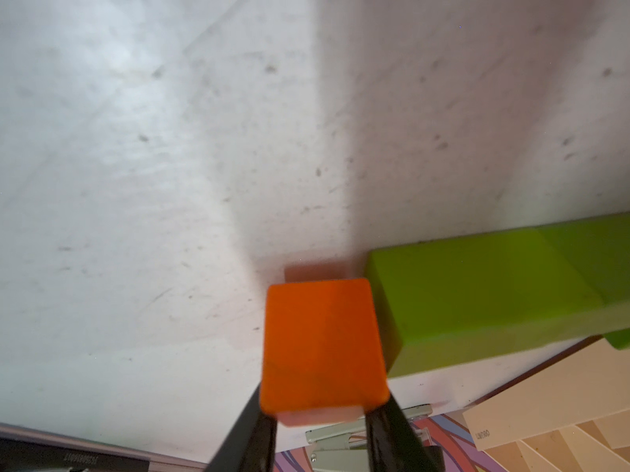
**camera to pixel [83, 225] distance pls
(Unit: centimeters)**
6.5 centimeters.

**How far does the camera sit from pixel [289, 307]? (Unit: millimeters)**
76 millimeters.

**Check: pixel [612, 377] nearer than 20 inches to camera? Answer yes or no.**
Yes.

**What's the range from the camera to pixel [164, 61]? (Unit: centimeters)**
4.4 centimeters.

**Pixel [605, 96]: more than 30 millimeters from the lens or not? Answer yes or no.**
Yes.

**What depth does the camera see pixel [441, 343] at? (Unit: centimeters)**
7.0 centimeters.

